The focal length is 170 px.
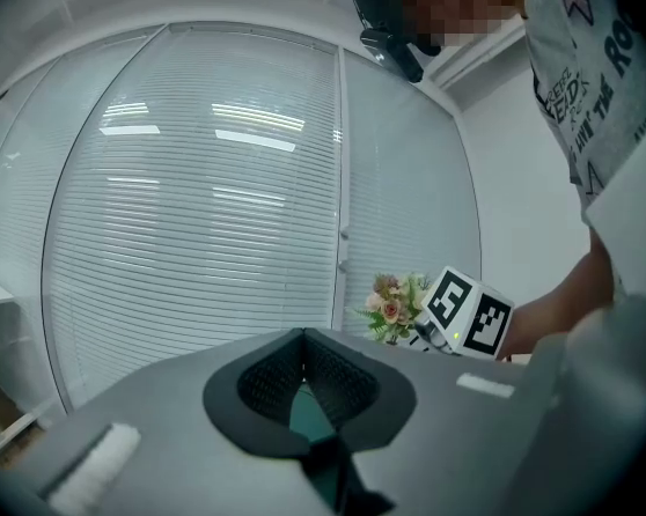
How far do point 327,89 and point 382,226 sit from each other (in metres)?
0.674

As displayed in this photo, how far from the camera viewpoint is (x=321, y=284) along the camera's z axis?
0.552m

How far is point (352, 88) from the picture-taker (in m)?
0.657

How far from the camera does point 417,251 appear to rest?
0.724 m

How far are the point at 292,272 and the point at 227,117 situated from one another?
1.898 feet

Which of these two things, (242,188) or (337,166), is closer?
(242,188)

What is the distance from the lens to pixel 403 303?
0.350m

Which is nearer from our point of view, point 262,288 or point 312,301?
point 262,288

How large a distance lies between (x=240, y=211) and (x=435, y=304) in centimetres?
50.1

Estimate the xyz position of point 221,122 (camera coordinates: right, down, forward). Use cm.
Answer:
(-33.4, -45.8, 43.0)

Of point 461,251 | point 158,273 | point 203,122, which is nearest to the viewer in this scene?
point 158,273

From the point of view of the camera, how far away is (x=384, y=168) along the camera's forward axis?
682 mm

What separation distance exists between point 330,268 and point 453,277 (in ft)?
1.340

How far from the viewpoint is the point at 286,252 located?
513 mm

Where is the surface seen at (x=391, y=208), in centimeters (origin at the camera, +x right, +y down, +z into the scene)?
(28.4, -19.8, 67.9)

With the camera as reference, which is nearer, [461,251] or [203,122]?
[203,122]

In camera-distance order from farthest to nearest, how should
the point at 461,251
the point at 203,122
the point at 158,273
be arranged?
the point at 461,251 → the point at 203,122 → the point at 158,273

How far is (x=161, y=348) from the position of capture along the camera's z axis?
1.179ft

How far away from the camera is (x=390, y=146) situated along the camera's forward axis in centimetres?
70.8

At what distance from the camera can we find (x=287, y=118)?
0.522m

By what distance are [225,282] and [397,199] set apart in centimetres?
71.8

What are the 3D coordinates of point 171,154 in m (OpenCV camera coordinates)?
(-0.463, -0.318, 0.371)

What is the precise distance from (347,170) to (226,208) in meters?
0.434
